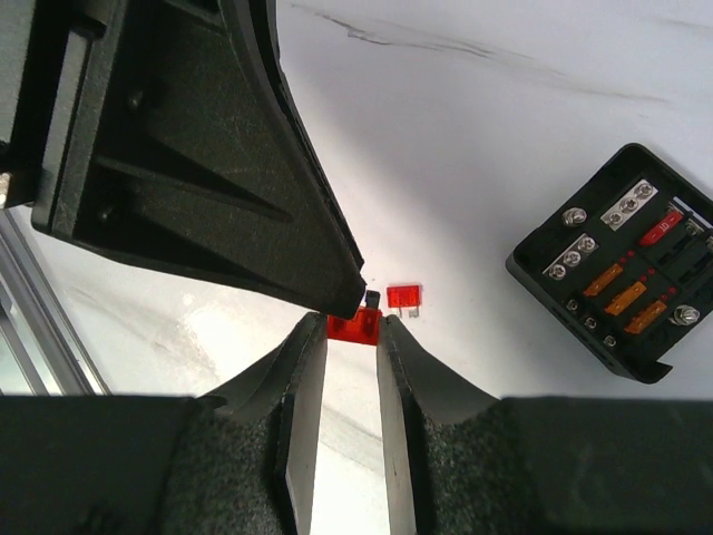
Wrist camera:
Give me the depth of pixel (347, 338). Use mm.
151 millimetres
Give me the depth of pixel (71, 343). Use mm.
298 millimetres
Give me the depth of pixel (685, 329). Use mm.
216 millimetres
